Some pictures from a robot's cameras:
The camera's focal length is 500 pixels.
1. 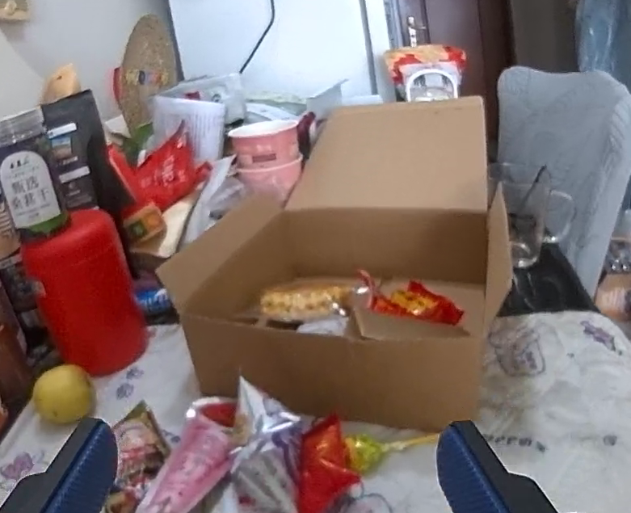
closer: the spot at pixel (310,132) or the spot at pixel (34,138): The spot at pixel (34,138)
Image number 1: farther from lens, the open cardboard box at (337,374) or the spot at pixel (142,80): The spot at pixel (142,80)
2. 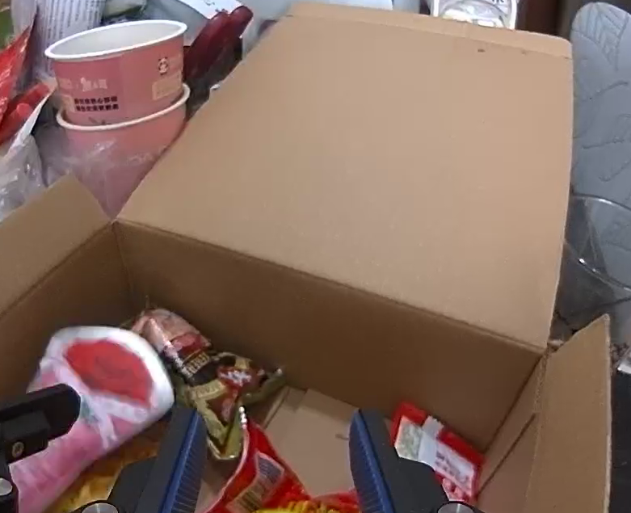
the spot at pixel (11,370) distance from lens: 20.8 centimeters
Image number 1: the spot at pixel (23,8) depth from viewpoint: 63.1 centimeters
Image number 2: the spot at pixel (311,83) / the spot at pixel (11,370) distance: 24.3 centimeters
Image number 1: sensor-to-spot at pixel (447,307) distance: 43.1 centimeters
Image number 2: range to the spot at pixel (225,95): 30.9 centimeters
